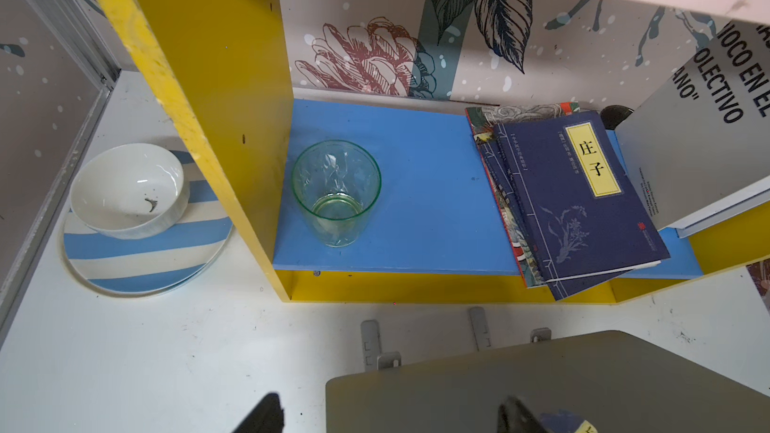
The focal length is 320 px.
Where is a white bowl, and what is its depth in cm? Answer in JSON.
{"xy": [130, 187], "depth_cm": 42.4}
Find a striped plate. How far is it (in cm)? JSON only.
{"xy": [127, 267], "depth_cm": 40.4}
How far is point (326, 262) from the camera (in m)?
0.313
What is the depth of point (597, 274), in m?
0.329
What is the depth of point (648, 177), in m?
0.393
